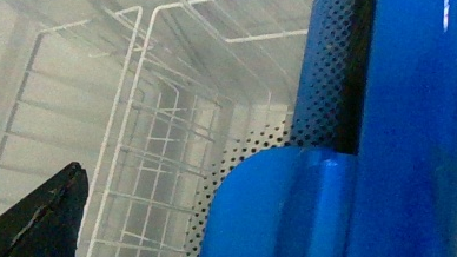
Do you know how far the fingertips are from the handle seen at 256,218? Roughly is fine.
3 centimetres

